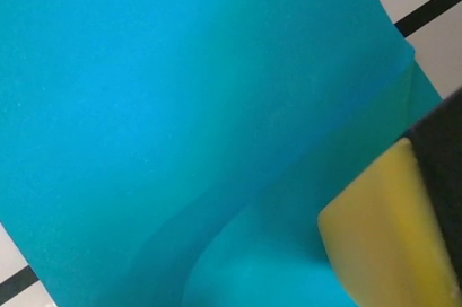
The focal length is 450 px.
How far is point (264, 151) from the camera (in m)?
0.097
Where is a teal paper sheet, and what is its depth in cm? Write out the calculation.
Location: (156, 86)
Edge pixels: (38, 275), (398, 32)
Apparent span = sqrt((398 - 38)^2 + (275 - 32)^2) = 434 px
True span ≈ 9.5 cm
Depth = focal length * true span / apparent span = 450 * 9.5 / 434 = 9.9 cm
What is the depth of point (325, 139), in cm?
9.6
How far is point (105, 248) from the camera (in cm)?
9.6
